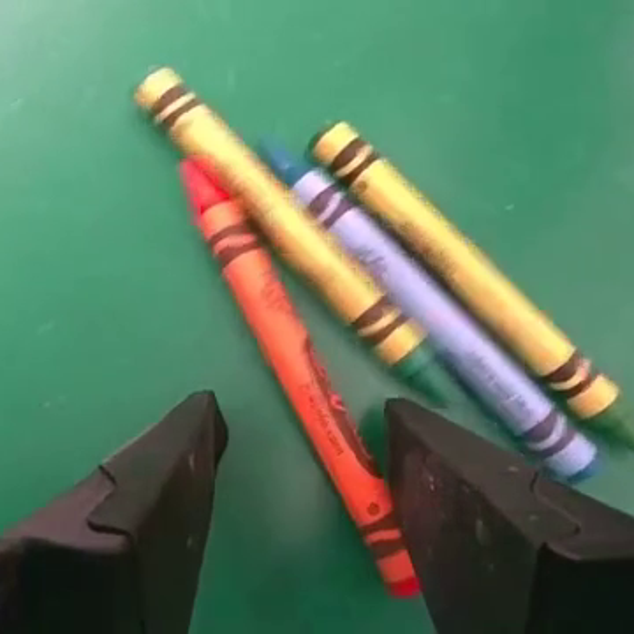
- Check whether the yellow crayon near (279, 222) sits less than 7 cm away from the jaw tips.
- Yes.
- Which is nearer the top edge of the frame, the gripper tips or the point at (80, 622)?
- The gripper tips.
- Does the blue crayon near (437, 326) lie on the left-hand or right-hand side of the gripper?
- Right.
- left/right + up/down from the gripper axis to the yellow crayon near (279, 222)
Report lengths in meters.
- Left 0.004 m / up 0.036 m.
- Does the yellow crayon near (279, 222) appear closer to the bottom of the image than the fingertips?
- No.
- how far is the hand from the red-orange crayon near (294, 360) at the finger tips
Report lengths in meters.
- 0.013 m.
